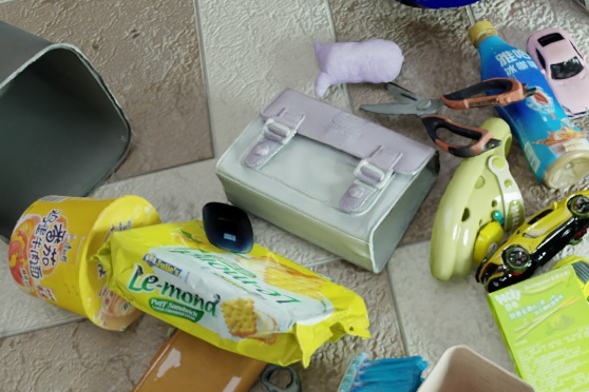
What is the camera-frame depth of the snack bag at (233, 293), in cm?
94.4
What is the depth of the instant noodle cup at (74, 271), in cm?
100.6
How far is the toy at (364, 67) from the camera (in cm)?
113.2
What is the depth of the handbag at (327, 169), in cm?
103.1
